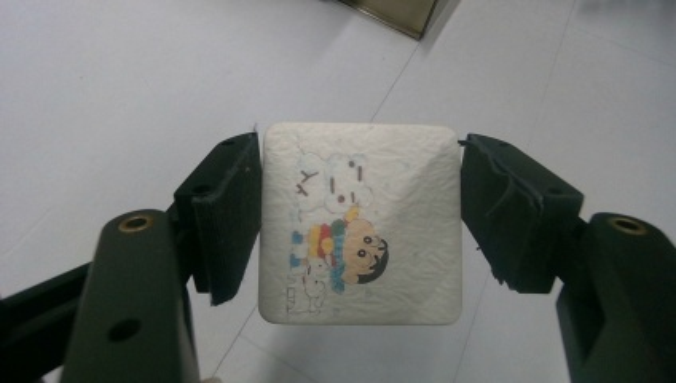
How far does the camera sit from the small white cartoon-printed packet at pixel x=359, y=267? Somewhere near 8.8cm.
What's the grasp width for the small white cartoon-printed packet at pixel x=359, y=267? Just about 5.1cm.
